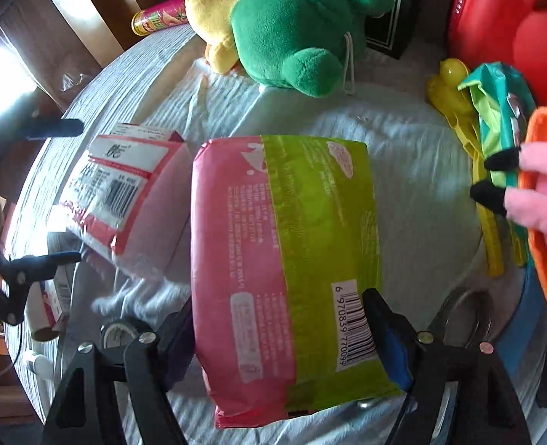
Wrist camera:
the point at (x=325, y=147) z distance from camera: 4.1 inches
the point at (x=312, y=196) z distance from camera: 3.6 inches
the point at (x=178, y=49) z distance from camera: 9.4 inches
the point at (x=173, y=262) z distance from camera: 5.9 inches
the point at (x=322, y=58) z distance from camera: 4.7 inches
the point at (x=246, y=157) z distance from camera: 3.8 inches
